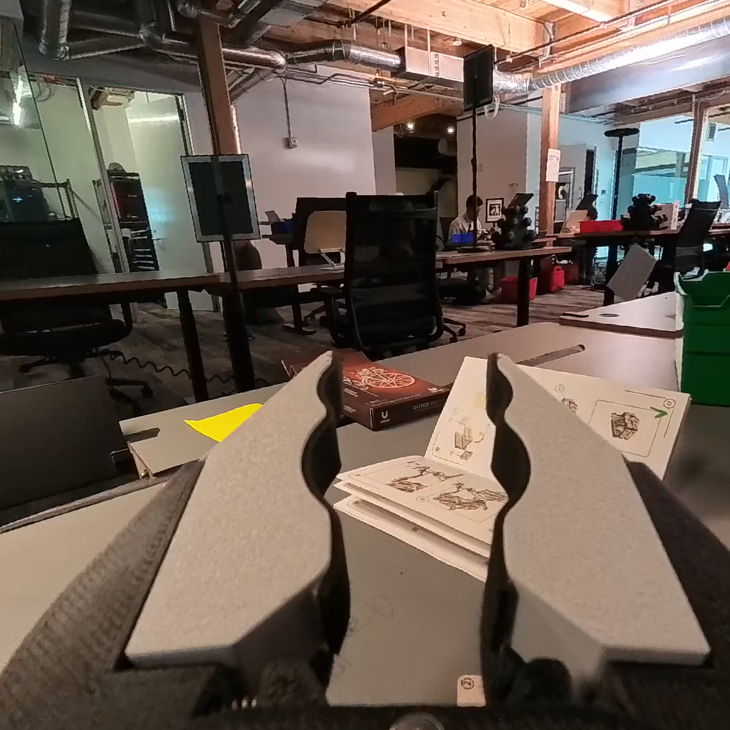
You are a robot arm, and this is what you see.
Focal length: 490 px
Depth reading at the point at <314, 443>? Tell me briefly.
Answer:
Its depth is about 10 cm.
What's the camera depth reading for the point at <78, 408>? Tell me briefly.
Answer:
It's about 46 cm away.
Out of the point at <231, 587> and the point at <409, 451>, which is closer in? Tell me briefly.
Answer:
The closer one is the point at <231, 587>.
